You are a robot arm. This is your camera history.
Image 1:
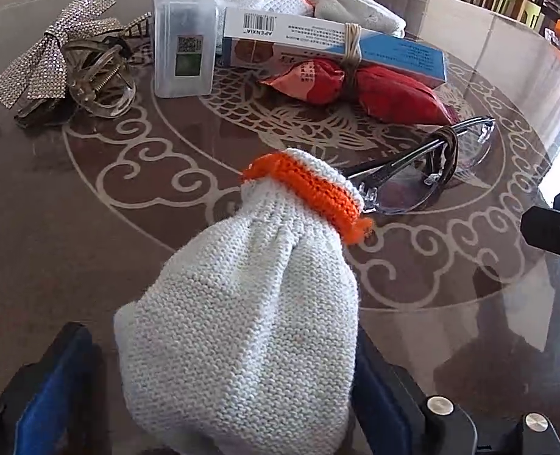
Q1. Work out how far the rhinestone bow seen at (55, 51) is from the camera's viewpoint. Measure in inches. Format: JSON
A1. {"result_in": 5.6}

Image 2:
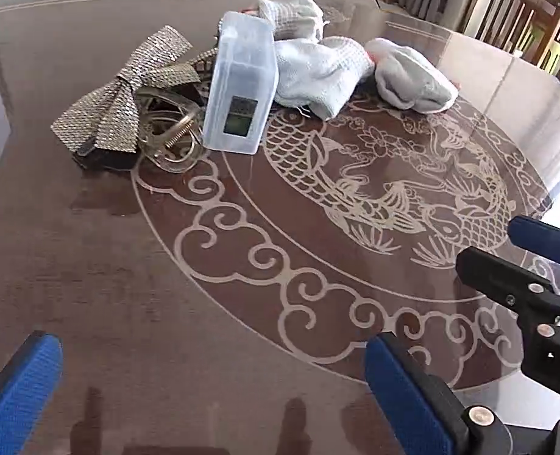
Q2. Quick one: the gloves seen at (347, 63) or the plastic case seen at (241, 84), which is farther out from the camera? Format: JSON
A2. {"result": "gloves"}

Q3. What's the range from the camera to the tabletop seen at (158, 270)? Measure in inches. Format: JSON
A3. {"result_in": 6.4}

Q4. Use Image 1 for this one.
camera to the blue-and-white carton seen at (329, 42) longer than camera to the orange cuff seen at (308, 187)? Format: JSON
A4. {"result": true}

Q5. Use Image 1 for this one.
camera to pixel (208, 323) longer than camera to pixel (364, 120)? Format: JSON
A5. {"result": false}

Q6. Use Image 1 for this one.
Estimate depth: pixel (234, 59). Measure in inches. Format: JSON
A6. {"result_in": 7.6}

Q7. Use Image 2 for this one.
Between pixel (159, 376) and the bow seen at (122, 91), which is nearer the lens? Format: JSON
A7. {"result": "pixel (159, 376)"}

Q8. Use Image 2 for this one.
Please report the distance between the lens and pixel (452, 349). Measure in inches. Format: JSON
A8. {"result_in": 6.8}

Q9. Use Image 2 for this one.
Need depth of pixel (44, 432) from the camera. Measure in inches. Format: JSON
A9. {"result_in": 4.2}

